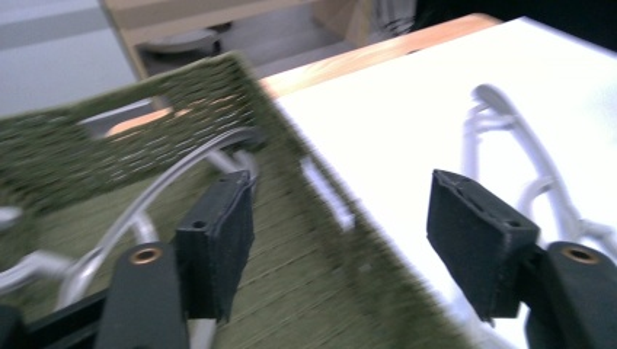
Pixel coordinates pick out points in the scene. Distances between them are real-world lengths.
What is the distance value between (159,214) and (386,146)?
27.5cm

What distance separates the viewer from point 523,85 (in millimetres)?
482

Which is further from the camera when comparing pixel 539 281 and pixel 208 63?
pixel 208 63

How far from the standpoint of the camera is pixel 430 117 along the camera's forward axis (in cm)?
43.6

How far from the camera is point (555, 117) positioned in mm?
429

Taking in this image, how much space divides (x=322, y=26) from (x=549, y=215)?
76.64 inches

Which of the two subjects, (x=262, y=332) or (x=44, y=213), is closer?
(x=262, y=332)

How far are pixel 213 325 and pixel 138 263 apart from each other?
0.721 ft

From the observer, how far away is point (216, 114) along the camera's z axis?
14.34 inches

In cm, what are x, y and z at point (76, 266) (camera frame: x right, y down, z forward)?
(-17.1, 6.8, 23.0)

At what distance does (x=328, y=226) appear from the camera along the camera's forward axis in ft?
0.866

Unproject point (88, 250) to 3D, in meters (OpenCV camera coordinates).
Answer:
(-0.215, 0.074, 0.305)

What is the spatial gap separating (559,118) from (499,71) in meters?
0.126

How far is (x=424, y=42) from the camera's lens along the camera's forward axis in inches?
23.77

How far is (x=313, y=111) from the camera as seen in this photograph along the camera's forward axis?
1.481 feet

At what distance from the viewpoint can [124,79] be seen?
4.183 feet

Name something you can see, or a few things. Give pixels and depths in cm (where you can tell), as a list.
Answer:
- basket wall [313,191]: 26.7 cm
- hanger [526,181]

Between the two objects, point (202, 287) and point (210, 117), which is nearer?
point (202, 287)
